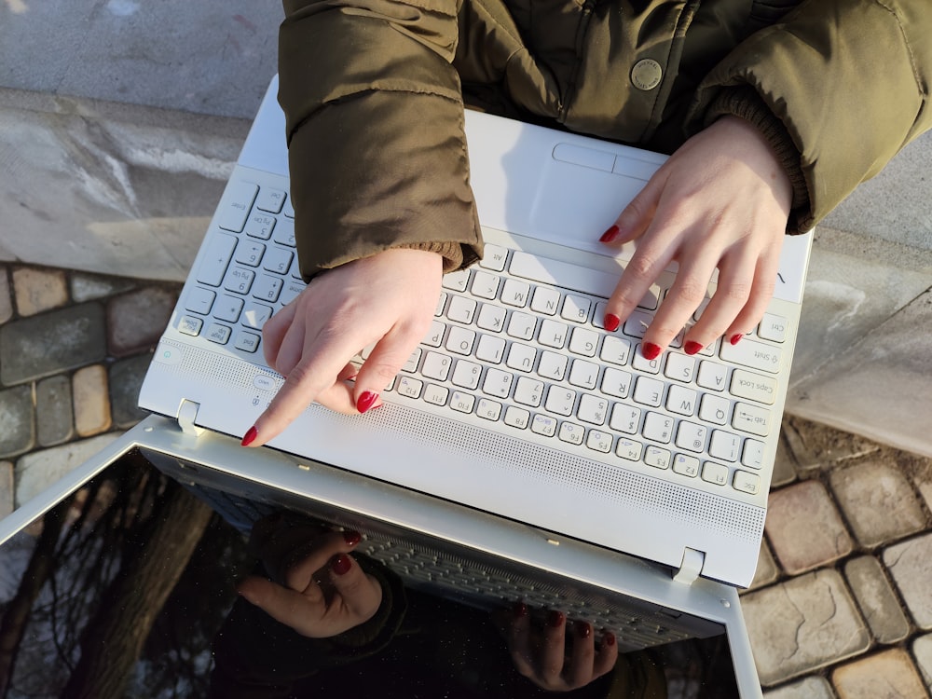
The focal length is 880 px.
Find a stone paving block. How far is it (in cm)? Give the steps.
Position in the image: (802, 625)
Edges: (751, 642), (856, 608)
Size in the image = sqrt((856 - 751)**2 + (642 - 608)**2) = 110 px
True size ~ 10.1 cm
Depth = focal length * true size / size in the image = 880 * 10.1 / 110 = 80.8 cm
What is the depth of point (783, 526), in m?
0.835
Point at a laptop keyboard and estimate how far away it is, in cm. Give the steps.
Position in the image: (525, 354)
Edges: (203, 261), (776, 429)
Size in the image = sqrt((776 - 203)**2 + (429 - 261)**2) = 597 px
True size ~ 34.7 cm
Depth = focal length * true size / size in the image = 880 * 34.7 / 597 = 51.1 cm
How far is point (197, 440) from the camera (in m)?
0.515
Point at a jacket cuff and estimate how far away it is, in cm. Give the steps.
Position in the image: (775, 140)
Edges: (731, 88), (813, 220)
Size in the image = sqrt((813 - 731)**2 + (220 - 88)**2) = 155 px
True size ~ 9.0 cm
Depth = focal length * true size / size in the image = 880 * 9.0 / 155 = 51.1 cm
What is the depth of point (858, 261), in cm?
67.1
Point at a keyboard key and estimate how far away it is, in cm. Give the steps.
Position in the image: (752, 355)
Edges: (719, 349), (781, 361)
Size in the image = sqrt((781 - 719)**2 + (361 - 349)**2) = 63 px
True size ~ 3.7 cm
Depth = focal length * true size / size in the image = 880 * 3.7 / 63 = 51.7 cm
